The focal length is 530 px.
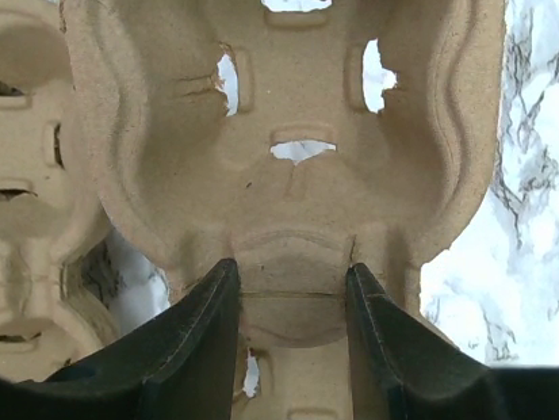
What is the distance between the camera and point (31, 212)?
0.225m

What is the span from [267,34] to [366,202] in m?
0.061

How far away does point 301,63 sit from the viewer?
6.61 inches

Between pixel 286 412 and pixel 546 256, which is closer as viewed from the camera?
pixel 286 412

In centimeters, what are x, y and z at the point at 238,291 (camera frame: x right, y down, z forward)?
(-1.0, 2.1, 14.0)

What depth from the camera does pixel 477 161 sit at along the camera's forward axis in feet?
0.418

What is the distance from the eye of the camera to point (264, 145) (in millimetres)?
174

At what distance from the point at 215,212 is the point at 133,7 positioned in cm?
5.9

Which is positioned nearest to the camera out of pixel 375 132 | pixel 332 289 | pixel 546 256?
pixel 332 289

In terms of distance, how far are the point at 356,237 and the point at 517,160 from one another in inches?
6.77

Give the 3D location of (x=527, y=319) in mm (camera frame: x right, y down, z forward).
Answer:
(136, 60, 280)

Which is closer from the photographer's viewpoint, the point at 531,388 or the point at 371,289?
the point at 531,388

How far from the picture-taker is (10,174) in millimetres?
233

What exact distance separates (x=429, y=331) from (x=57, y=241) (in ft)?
0.507

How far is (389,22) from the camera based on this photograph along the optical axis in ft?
0.499

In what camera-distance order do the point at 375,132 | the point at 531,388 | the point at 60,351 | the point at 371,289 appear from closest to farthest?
1. the point at 531,388
2. the point at 371,289
3. the point at 375,132
4. the point at 60,351

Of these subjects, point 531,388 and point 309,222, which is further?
point 309,222

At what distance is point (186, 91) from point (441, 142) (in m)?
0.073

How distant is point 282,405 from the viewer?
0.206 meters

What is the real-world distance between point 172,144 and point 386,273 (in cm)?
7.0

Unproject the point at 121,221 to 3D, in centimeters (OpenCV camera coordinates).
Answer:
(-4.2, 0.3, 14.4)

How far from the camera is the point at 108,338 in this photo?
0.204 meters

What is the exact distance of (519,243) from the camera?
27.7 cm
